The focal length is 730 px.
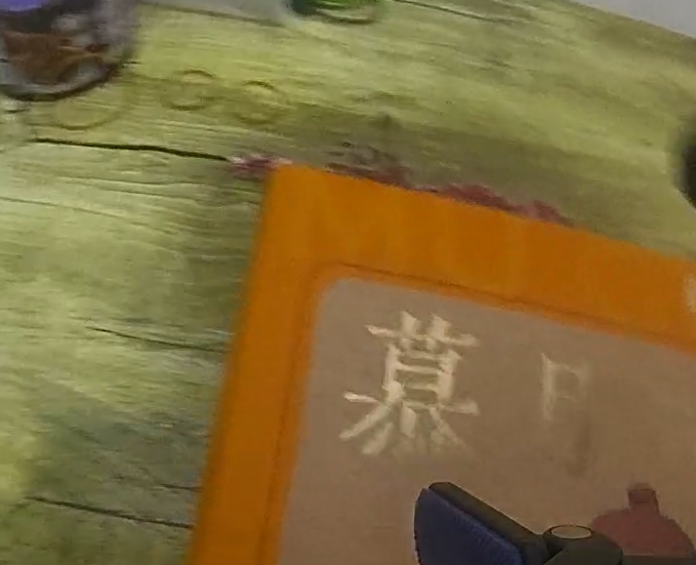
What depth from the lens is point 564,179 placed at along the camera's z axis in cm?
36.9

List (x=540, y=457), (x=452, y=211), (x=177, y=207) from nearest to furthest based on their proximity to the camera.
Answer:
1. (x=540, y=457)
2. (x=452, y=211)
3. (x=177, y=207)

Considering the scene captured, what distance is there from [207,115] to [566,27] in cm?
24.2

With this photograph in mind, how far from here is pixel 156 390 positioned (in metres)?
0.280

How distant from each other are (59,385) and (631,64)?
383mm

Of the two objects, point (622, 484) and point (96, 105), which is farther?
point (96, 105)

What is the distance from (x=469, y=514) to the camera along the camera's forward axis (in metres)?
0.122

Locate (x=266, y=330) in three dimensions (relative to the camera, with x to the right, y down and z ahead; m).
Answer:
(-0.024, 0.014, 0.214)

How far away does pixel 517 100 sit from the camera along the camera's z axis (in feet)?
1.292

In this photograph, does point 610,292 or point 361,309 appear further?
point 610,292

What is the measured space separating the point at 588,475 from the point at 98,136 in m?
0.268

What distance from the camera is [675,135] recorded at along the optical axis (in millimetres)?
404

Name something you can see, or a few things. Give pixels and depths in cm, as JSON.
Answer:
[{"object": "orange flat box", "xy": [558, 417], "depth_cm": 22.3}]

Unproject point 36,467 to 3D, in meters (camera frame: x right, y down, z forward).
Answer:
(-0.117, 0.072, 0.256)

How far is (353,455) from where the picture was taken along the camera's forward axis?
0.203 meters

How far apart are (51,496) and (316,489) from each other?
11.8 centimetres

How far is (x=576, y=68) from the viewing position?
41.7 cm

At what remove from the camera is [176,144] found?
0.343m
